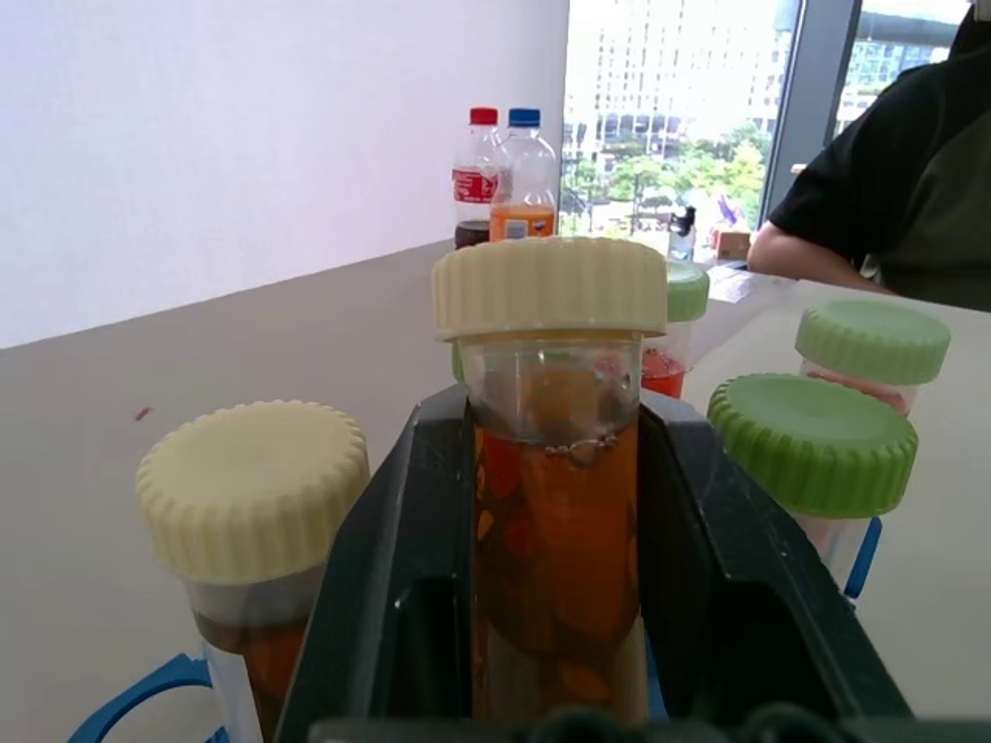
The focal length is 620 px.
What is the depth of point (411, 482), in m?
0.082
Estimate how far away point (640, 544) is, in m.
0.088
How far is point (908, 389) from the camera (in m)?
0.166
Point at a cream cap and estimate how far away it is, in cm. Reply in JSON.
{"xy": [250, 491], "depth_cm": 9.3}
